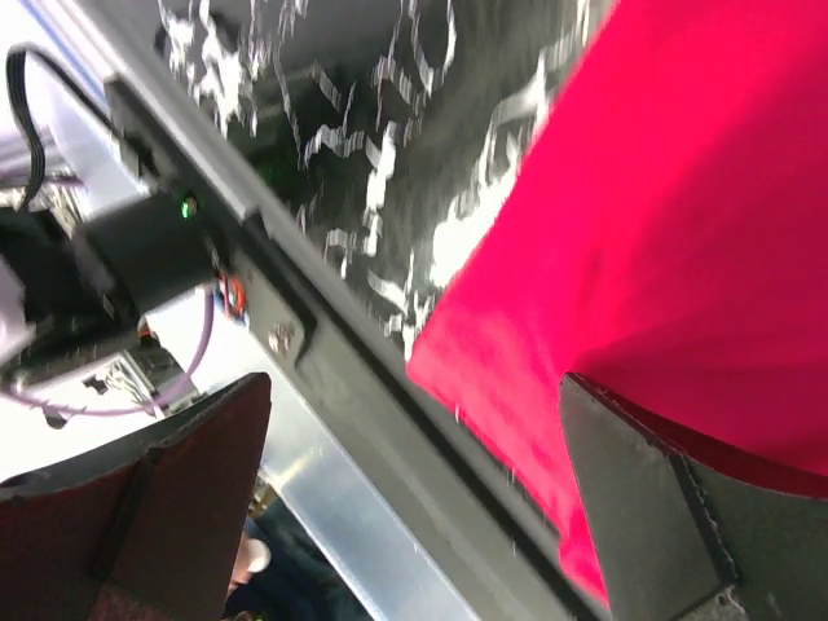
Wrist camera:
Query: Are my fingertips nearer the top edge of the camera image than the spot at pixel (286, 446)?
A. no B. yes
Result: B.
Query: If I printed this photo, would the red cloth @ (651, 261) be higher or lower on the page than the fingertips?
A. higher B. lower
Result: A.
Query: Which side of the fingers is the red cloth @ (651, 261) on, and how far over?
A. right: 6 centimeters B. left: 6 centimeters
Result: A.
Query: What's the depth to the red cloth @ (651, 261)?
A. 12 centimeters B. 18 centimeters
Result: A.
